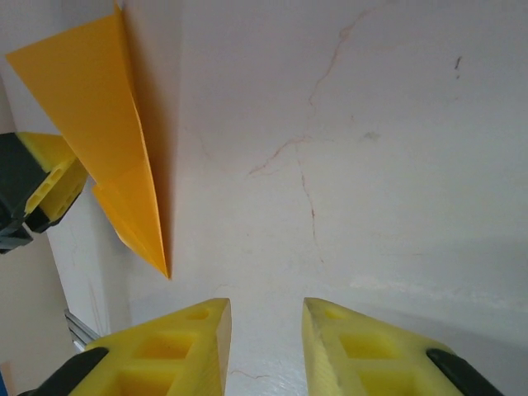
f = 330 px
Would the plane at 107,123 remain out ahead of the end effector after it moves 10 cm forward? Yes
Does the plane at 107,123 appear on the left or right relative to the tool tip? My answer: left.
Work out whether, in its camera frame, the gripper shifts up or down to point straight at the plane at 107,123. Up from the camera's view.
